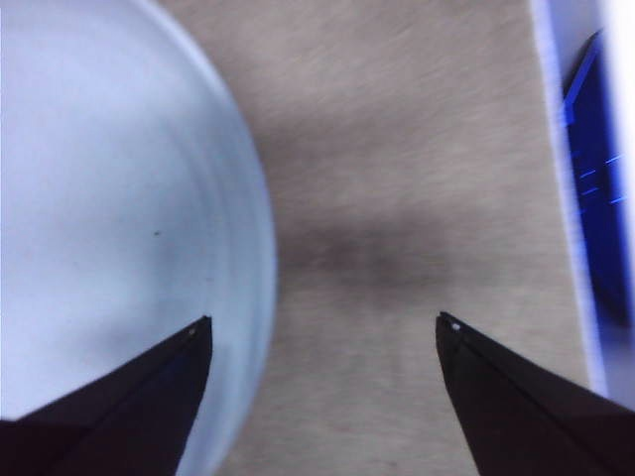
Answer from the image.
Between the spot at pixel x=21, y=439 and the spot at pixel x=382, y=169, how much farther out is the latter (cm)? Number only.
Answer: 21.2
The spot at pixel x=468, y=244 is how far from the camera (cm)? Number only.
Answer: 25.4
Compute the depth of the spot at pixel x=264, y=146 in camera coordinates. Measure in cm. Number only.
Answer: 30.4
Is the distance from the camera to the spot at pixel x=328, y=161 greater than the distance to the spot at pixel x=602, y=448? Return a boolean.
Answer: True
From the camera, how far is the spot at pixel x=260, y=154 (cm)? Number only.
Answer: 30.5
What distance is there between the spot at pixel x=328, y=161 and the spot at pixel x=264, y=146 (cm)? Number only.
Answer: 4.8
